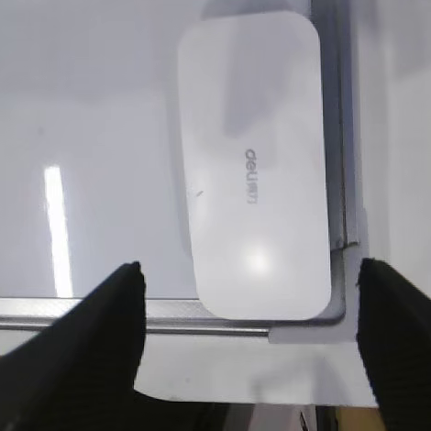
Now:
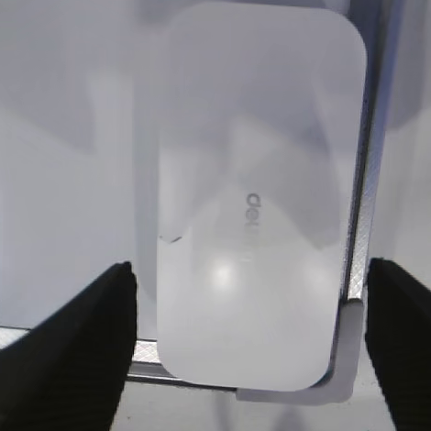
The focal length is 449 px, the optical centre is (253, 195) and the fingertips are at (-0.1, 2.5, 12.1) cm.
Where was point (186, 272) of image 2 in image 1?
[210, 220]
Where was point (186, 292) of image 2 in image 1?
[212, 235]
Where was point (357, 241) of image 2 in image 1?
[346, 192]
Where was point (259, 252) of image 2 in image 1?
[261, 197]
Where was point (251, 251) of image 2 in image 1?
[255, 197]
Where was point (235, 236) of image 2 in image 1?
[241, 185]
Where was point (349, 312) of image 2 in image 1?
[350, 254]
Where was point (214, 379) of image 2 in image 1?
[244, 313]
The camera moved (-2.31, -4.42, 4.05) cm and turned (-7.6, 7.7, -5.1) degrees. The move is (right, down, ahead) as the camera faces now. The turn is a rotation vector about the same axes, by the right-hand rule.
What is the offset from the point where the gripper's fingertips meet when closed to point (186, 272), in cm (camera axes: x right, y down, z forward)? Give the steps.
Match in image 1: (210, 220)
Lens distortion: small
Corrected for the turn = (210, 220) rotated by (7.6, -7.7, 5.1) degrees = (148, 153)
Disparity in y = 153 - 272 = -119 px
Pixels from centre = 153 - 195 = -42 px
Depth = (focal length × move down - pixels from centre × move ahead) / disparity = (449 × (-4.42) - (-42) × 4.05) / (-119) = (-1984.58 - (-170.1)) / (-119) = -1814.48 / (-119) = 15.2 cm
Right of the camera = (x - centre x) × depth / focal length = (186 - 253) × 15.2 / 449 = -2.3 cm
Down from the camera = (y - centre y) × depth / focal length = (272 - 195) × 15.2 / 449 = 2.6 cm
Offset = (right, down, depth) - fingertips = (-2.3, 2.6, 15.2) - (-0.1, 2.5, 12.1) = (-2.2, 0.1, 3.1) cm
Would closing now pinch that exact spot? no
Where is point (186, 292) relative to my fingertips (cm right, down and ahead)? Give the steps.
Match in image 1: (212, 235)
Lens distortion: small
Corrected for the turn = (212, 235) rotated by (7.6, -7.7, 5.1) degrees = (149, 169)
Disparity in y = 169 - 292 = -123 px
Pixels from centre = 169 - 195 = -26 px
Depth = (focal length × move down - pixels from centre × move ahead) / disparity = (449 × (-4.42) - (-26) × 4.05) / (-123) = (-1984.58 - (-105.3)) / (-123) = -1879.28 / (-123) = 15.3 cm
Right of the camera = (x - centre x) × depth / focal length = (186 - 253) × 15.3 / 449 = -2.3 cm
Down from the camera = (y - centre y) × depth / focal length = (292 - 195) × 15.3 / 449 = 3.3 cm
Offset = (right, down, depth) - fingertips = (-2.3, 3.3, 15.3) - (-0.1, 2.5, 12.1) = (-2.2, 0.8, 3.2) cm
Would closing now pinch that exact spot? no
